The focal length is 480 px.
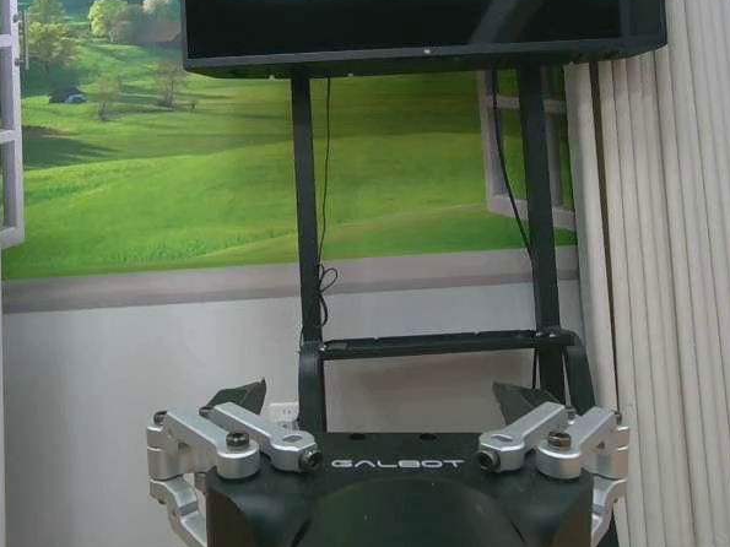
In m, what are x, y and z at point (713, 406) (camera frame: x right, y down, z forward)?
(0.717, 0.275, 0.988)

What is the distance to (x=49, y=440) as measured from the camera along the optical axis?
45.46 inches

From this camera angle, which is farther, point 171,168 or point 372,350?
point 171,168

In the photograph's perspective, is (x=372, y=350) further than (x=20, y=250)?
No

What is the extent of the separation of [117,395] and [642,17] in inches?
55.97

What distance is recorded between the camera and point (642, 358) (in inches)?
39.33

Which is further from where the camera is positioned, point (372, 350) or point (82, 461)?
point (82, 461)

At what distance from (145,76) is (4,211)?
48.7 centimetres

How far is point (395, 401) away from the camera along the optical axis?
3.765 ft

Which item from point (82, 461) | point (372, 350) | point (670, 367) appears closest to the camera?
point (372, 350)

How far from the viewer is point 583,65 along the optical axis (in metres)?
1.058

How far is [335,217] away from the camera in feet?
3.833

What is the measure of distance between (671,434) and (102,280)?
133.5 cm

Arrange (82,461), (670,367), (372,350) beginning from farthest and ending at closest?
1. (82,461)
2. (670,367)
3. (372,350)

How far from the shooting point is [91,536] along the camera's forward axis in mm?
1144

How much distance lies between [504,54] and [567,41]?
0.124m

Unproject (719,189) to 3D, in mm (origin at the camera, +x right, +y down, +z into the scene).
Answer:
(743, -176, 1012)

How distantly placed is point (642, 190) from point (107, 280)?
1.248m

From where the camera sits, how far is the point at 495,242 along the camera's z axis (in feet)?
3.807

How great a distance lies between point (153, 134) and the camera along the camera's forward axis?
118.7cm

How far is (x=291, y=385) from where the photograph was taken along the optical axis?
1154 mm

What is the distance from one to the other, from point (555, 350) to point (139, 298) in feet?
3.210

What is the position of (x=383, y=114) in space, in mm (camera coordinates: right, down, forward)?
(44, -388, 1179)
